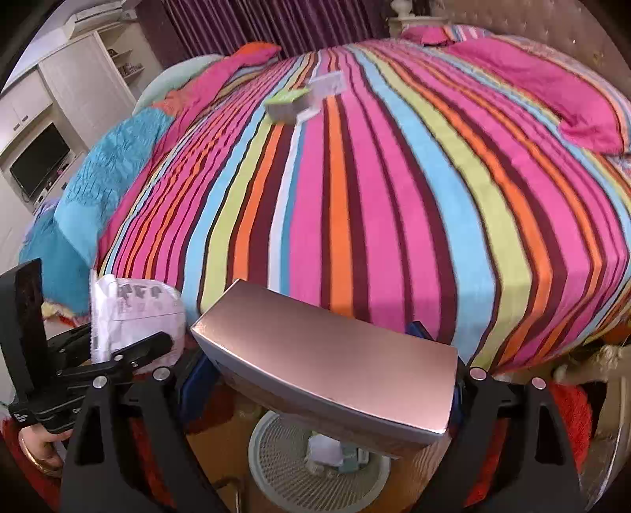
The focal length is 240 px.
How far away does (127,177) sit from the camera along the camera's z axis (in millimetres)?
451

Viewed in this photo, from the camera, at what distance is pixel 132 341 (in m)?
0.128

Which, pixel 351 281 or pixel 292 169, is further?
pixel 292 169

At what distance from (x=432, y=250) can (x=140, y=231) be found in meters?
0.441

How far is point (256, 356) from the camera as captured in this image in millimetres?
73

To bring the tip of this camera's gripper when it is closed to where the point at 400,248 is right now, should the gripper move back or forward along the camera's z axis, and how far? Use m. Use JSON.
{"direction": "forward", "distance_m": 0.052}

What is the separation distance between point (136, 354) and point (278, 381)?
131 millimetres

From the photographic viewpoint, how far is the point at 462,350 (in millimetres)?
191

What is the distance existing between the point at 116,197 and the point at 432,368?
0.645 meters

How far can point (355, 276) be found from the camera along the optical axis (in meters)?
0.184

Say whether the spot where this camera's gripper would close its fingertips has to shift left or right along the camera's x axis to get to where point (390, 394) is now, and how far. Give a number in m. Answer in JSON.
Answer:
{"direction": "right", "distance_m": 0.020}

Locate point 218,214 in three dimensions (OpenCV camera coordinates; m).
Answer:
(-0.125, -0.053, 0.275)

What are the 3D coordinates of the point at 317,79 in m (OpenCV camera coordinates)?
(-0.005, -0.346, 0.374)

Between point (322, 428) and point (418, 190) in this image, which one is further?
point (418, 190)

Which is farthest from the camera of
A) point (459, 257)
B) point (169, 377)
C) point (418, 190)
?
point (418, 190)

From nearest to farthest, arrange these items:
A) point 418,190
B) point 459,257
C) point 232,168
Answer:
point 459,257 < point 418,190 < point 232,168

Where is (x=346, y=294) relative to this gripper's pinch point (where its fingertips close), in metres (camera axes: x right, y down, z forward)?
(0.019, -0.010, 0.051)

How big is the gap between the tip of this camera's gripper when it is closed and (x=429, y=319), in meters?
0.090

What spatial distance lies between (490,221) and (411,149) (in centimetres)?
12.6

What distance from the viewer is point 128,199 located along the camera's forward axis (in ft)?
1.434

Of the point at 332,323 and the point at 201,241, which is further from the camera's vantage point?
the point at 201,241

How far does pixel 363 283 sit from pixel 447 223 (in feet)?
0.284

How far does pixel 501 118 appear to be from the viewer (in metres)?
0.236

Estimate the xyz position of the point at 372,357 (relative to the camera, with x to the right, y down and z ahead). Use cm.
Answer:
(1.7, 3.2, 7.3)

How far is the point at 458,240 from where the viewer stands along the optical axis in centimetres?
16.9

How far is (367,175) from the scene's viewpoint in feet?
0.769

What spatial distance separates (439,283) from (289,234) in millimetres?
135
